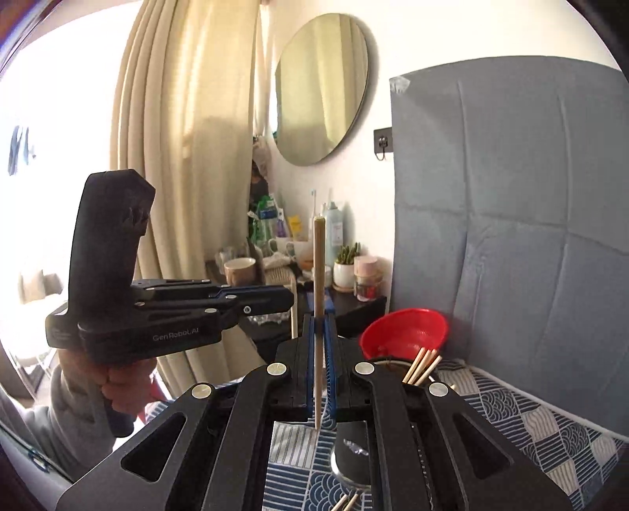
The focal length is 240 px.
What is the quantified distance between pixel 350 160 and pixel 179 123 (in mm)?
672

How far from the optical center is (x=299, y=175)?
84.0 centimetres

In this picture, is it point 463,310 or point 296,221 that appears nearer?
point 463,310

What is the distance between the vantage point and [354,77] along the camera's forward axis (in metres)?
0.489

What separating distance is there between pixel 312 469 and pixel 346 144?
717 millimetres

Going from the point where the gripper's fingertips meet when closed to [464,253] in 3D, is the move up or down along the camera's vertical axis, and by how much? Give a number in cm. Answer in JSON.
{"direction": "up", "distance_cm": 5.2}

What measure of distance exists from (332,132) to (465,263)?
1.616ft

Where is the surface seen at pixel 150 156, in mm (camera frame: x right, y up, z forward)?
(-565, 365, 641)

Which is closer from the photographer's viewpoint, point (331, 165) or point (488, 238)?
point (488, 238)

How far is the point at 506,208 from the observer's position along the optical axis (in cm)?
30.2

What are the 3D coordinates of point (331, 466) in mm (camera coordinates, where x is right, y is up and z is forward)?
(25, -281, 242)

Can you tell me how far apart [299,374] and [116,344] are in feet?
0.284

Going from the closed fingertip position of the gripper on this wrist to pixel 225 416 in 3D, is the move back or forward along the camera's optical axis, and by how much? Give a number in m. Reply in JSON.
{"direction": "back", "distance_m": 0.064}

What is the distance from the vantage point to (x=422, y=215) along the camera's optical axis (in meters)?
0.462

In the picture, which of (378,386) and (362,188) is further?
(362,188)

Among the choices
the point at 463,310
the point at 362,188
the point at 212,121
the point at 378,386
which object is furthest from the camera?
the point at 212,121

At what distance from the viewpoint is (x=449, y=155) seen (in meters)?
0.371

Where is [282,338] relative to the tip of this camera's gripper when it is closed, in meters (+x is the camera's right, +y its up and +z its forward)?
(-0.063, -0.113, 0.326)

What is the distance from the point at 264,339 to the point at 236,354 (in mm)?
833

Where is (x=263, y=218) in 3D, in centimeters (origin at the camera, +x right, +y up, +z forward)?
(-18.4, 15.7, 86.2)

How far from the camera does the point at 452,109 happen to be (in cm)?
33.3

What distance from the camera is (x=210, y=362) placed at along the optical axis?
1.011 metres

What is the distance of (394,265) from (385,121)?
0.347m

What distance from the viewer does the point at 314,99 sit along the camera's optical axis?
656 millimetres

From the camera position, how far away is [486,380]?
34.7 cm

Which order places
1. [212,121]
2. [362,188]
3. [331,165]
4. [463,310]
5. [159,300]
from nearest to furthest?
[159,300] < [463,310] < [362,188] < [331,165] < [212,121]

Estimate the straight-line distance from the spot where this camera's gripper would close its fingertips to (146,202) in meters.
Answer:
0.144
